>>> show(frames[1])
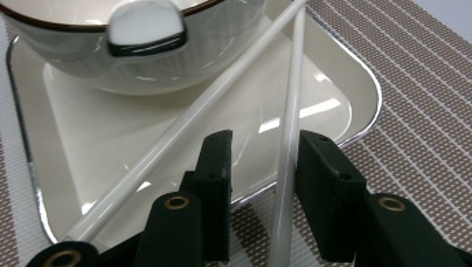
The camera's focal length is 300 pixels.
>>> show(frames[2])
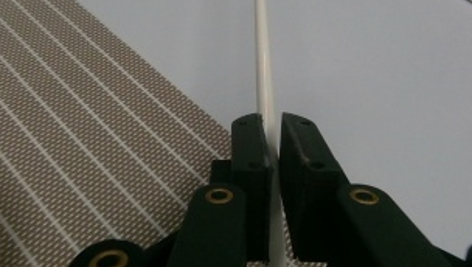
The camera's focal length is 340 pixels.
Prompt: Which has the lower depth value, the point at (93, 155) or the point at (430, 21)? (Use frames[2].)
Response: the point at (93, 155)

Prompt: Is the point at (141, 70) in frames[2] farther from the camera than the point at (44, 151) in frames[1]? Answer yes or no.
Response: yes

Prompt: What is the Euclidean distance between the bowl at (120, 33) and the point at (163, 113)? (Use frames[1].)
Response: 0.089 metres

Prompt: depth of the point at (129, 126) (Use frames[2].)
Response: 0.153 metres

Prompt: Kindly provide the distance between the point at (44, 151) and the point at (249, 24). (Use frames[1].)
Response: 0.103 metres

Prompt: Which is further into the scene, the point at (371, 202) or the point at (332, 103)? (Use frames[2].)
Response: the point at (332, 103)

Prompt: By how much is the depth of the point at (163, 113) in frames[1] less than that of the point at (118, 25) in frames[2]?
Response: 0.036 metres

